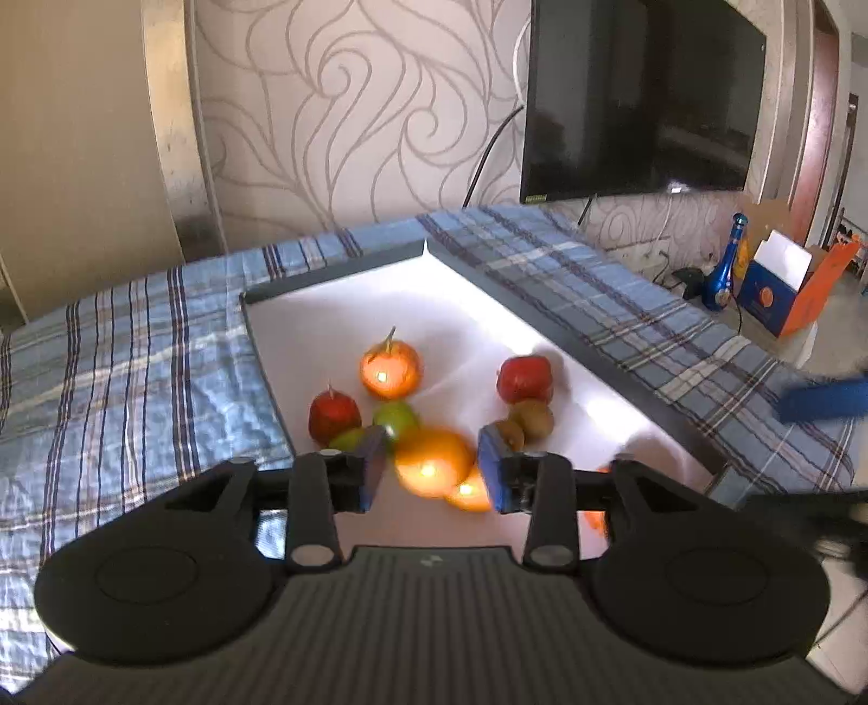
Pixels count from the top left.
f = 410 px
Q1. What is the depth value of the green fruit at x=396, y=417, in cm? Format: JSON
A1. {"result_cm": 21.1}

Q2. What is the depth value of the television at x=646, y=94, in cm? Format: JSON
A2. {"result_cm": 57.4}

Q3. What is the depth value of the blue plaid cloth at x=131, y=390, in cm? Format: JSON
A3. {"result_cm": 25.8}

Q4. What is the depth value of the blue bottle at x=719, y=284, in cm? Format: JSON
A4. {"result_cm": 98.3}

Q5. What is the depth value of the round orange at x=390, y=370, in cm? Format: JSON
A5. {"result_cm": 23.7}

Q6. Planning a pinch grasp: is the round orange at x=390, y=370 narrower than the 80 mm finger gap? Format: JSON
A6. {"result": true}

